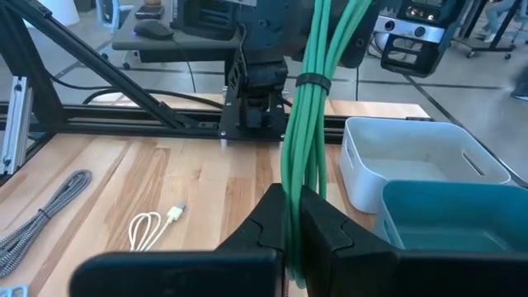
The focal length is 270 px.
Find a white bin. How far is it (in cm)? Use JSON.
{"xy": [394, 148], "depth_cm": 46.0}
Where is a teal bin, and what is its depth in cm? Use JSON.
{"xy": [450, 217], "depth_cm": 35.2}
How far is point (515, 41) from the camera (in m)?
4.040
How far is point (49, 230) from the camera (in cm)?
32.9
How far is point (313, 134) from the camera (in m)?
0.101
